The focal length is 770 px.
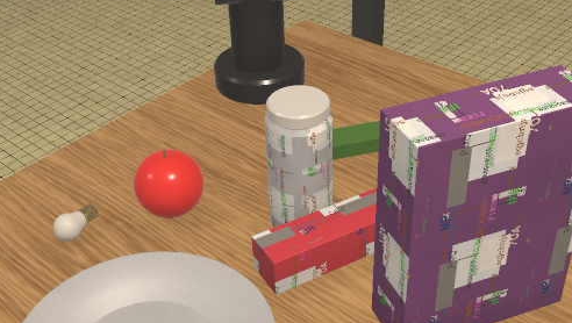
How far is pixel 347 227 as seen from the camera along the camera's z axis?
74.0 centimetres

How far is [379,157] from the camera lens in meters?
0.607

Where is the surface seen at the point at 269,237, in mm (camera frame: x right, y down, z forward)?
(-16, 72, 731)

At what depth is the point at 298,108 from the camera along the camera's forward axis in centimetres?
71.4

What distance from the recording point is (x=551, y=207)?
632mm

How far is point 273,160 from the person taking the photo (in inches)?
29.18

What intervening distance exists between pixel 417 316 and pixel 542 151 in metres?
0.168

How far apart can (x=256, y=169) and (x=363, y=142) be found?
127 millimetres

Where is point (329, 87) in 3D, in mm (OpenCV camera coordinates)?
(58, -98, 1035)

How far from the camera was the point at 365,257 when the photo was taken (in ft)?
2.510

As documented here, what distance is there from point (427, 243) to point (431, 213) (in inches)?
1.16

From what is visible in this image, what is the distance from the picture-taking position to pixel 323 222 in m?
0.747

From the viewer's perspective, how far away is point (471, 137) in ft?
1.821

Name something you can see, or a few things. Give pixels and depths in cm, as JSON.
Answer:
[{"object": "bulb", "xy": [73, 222], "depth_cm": 78.4}, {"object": "box", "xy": [316, 243], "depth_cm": 72.2}, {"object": "jar", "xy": [298, 152], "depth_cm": 72.2}]
